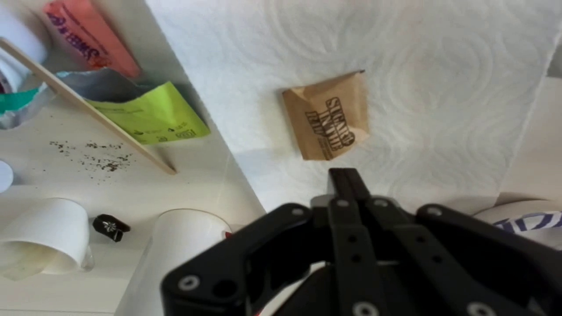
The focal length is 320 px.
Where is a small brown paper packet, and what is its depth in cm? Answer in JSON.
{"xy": [325, 104], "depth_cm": 17.8}
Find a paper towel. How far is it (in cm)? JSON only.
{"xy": [453, 55], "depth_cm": 16.5}
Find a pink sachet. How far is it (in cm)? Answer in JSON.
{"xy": [77, 20], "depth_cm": 15.6}
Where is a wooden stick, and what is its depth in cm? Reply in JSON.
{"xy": [41, 73], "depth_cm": 14.6}
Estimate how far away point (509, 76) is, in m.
0.167
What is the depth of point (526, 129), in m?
0.208
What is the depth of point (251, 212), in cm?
28.5
